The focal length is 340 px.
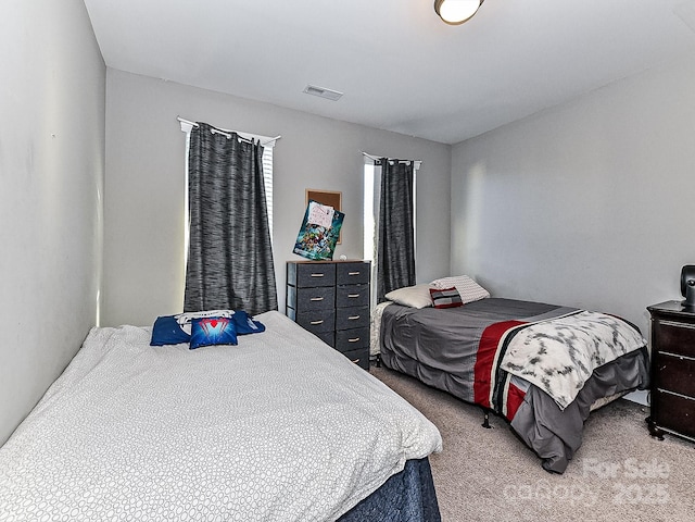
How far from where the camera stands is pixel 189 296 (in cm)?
284

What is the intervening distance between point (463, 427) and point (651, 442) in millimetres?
1171

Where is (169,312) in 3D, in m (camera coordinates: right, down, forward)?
(-1.49, 0.43, 2.88)

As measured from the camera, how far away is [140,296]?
2.77 m

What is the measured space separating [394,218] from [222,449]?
3286 millimetres

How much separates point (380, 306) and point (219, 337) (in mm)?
2015

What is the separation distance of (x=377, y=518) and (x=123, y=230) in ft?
8.79

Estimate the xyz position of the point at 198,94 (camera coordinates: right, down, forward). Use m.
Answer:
(-1.29, -1.44, 2.97)

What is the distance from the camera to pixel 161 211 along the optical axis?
2848 mm

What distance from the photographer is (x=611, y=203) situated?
2.95m

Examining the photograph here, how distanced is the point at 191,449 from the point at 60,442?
15.5 inches

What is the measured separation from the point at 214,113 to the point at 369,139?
1673 mm

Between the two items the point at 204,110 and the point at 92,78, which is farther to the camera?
the point at 204,110

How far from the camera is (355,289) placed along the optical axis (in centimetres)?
340

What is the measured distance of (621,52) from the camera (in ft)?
8.07

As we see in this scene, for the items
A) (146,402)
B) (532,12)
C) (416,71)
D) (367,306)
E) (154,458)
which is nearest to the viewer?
(154,458)

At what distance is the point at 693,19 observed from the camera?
2.11 meters

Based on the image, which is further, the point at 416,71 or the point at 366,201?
the point at 366,201

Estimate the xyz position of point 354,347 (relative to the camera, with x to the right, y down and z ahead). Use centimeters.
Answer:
(7, 85, 337)

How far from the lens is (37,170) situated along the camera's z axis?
4.12 feet

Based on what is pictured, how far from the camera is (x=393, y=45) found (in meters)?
2.35

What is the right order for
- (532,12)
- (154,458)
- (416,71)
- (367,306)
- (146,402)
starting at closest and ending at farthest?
(154,458)
(146,402)
(532,12)
(416,71)
(367,306)
